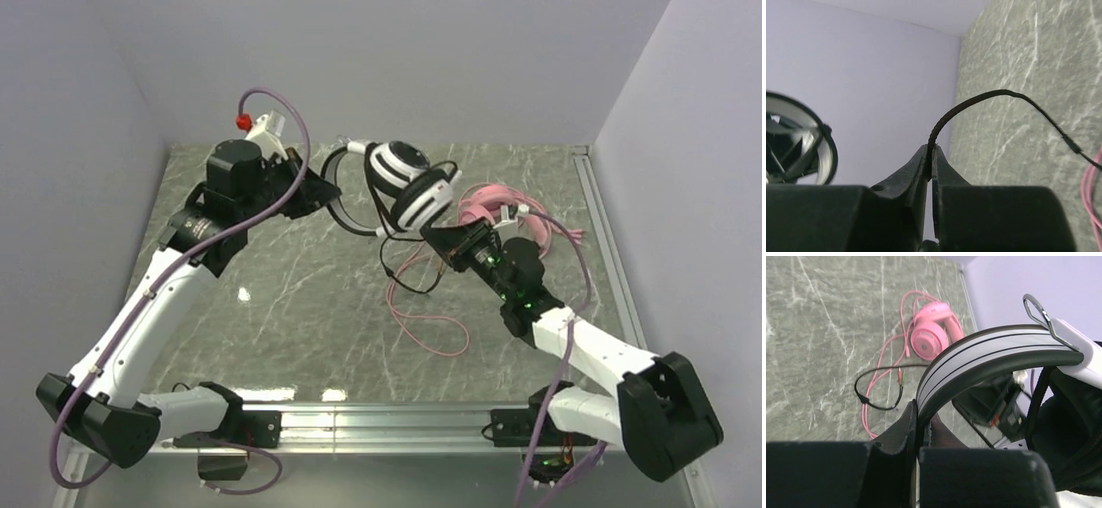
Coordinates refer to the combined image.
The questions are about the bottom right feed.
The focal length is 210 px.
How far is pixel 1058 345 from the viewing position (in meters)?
0.09

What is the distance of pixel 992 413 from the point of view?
13.17 inches

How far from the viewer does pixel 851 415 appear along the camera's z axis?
1.444 ft

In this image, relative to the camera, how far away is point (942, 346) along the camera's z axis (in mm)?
524

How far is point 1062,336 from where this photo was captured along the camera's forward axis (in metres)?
0.10

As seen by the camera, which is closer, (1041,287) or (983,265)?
(1041,287)

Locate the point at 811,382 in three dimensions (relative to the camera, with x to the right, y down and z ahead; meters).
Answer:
(-0.239, -0.001, 0.400)

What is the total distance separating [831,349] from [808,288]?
135mm

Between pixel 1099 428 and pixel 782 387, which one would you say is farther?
pixel 782 387

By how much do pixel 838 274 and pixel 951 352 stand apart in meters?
0.49

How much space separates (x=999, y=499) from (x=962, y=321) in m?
0.77

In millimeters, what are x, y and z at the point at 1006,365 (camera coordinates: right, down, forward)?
(32, -8, 91)

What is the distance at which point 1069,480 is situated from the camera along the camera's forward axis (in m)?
0.17

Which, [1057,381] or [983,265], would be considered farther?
[983,265]

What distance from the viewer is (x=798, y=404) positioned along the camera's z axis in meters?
0.38

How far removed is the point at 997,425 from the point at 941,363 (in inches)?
10.12

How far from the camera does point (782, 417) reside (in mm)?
361
